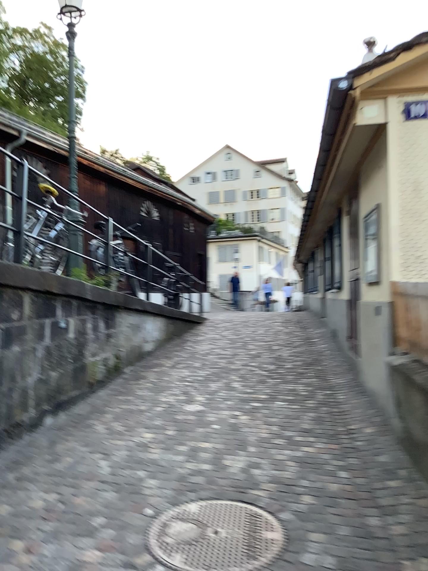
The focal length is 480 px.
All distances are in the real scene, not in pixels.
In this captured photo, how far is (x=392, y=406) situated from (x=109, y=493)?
6.82ft

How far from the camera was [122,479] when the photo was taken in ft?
10.2

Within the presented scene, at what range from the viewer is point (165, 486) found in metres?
3.01

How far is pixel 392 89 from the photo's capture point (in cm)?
404

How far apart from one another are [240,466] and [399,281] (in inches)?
77.2

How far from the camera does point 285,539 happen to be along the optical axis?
7.96 feet

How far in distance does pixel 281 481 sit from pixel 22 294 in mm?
2505

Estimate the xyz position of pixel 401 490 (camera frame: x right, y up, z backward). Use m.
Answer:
(1.14, -1.28, -2.89)

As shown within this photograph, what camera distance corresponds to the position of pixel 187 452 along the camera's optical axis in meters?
3.53

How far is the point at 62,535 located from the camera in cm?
245

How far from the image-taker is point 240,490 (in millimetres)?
2947

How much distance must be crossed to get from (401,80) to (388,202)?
40.4 inches

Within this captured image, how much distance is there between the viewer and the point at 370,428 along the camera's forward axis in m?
3.99

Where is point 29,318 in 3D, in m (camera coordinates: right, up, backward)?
(-1.57, -0.34, -4.05)

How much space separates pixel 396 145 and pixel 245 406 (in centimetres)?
278

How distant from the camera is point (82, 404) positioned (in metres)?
4.76

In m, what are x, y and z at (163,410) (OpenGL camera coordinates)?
(-0.48, -1.26, -4.56)

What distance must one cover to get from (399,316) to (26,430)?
316 cm
